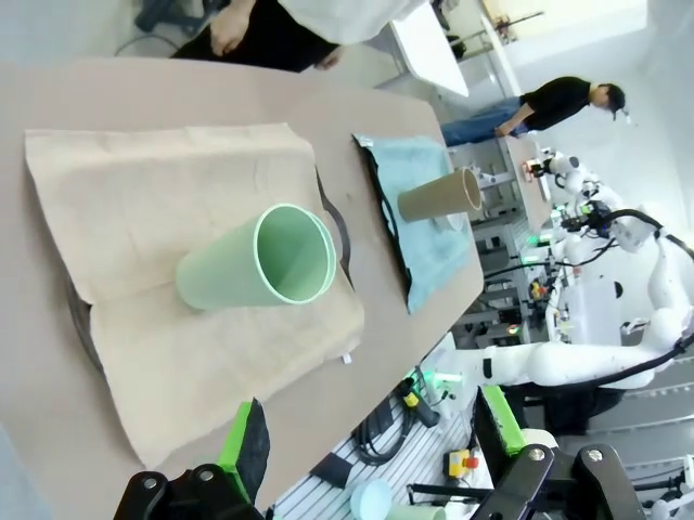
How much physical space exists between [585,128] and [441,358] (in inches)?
161.31

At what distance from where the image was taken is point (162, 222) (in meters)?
0.401

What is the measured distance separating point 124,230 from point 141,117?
142mm

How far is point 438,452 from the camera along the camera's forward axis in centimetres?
107.0

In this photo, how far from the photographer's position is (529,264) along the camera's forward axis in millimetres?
2137

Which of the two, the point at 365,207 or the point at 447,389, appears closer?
the point at 365,207

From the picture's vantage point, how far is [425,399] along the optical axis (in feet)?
3.457

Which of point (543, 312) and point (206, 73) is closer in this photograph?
point (206, 73)

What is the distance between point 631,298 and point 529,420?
2043 mm

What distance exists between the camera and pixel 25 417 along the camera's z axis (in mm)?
249

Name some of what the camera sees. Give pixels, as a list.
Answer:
- green cup [260,260]

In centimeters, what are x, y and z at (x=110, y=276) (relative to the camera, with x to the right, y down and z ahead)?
(-23.6, 1.1, 34.4)

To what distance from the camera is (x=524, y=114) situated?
213.6 centimetres

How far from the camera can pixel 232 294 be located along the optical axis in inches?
13.19

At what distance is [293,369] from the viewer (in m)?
0.493

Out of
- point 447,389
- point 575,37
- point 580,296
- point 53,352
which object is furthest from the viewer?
point 575,37

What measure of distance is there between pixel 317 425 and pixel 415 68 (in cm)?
105.4

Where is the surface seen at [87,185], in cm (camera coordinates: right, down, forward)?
(-26.1, -8.1, 33.0)
